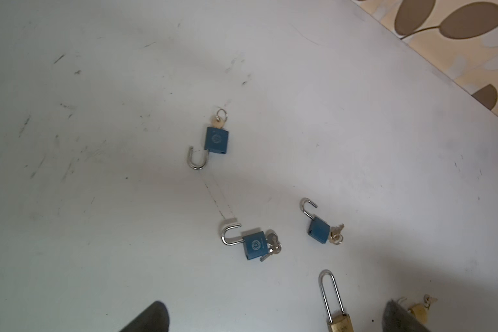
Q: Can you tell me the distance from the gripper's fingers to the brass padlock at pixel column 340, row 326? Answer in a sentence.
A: From the fingertips, the distance to the brass padlock at pixel column 340, row 326 comes to 8.3 inches.
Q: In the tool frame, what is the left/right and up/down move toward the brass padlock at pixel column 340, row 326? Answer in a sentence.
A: In the gripper frame, pointing the fingers straight at the brass padlock at pixel column 340, row 326 calls for a shift of 3.1 inches right and 6.5 inches down.
